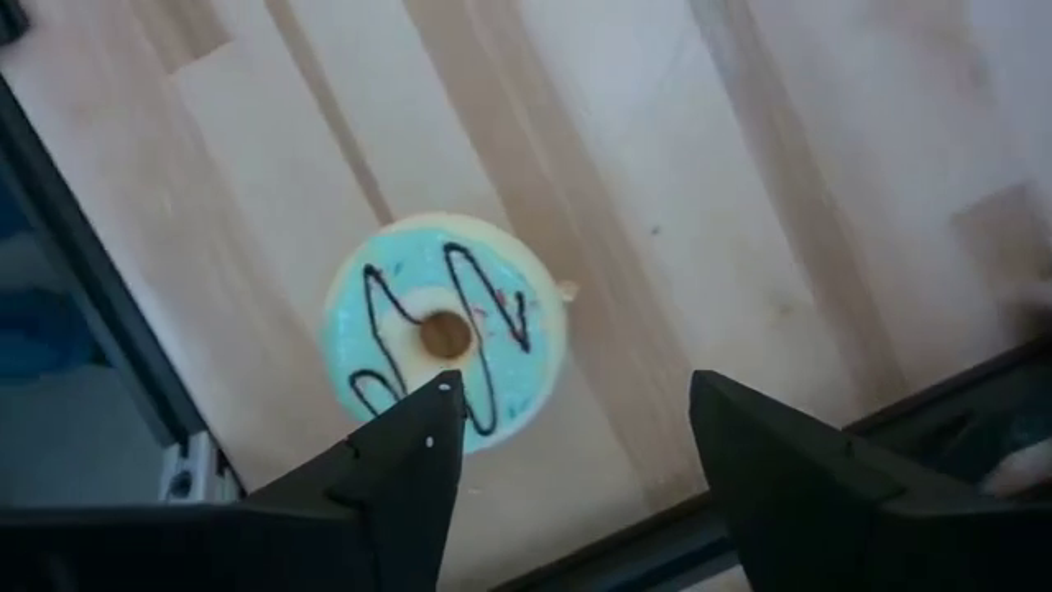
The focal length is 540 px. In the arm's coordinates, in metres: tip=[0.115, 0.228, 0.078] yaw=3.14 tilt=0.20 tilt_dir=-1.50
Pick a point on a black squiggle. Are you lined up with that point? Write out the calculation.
Black squiggle: at (479, 337)
Spot straight below the gripper: (563, 322)
Error right in the image ≈ -0.027 m
Error up in the image ≈ -0.004 m
Image right, in the arm's axes = (cos(yaw), sin(yaw)) = (cos(3.14), sin(3.14)) = (-1.000, 0.002)
Image up, in the arm's axes = (-sin(yaw), cos(yaw)) = (-0.002, -1.000)
Move = error right · image right + error up · image up = -0.027 · (-1.000, 0.002) + (-0.004) · (-0.002, -1.000) = (0.027, 0.004) m
Goal = tip + move = (0.115, 0.228) + (0.027, 0.004) = (0.142, 0.232) m
Length of the move = √(0.027² + 0.004²) = 0.027 m
Lined up (within 0.02 m)? 0.027 ≥ 0.02, so no
